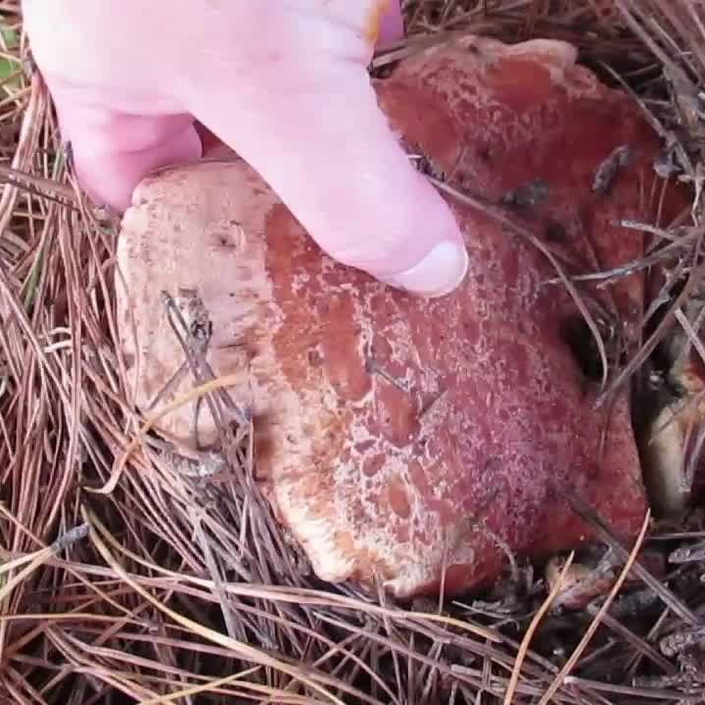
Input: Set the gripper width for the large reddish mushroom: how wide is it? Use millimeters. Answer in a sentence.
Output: I'd say 129 mm.
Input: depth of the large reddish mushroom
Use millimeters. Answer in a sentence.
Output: It's about 293 mm away.
